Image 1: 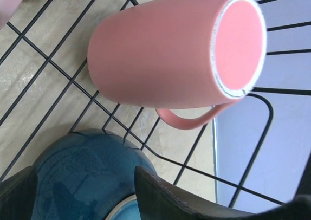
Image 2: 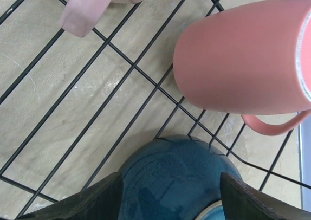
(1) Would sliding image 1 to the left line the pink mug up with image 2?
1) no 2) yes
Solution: 1) no
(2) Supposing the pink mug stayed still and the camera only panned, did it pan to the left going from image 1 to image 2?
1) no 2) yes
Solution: 2) yes
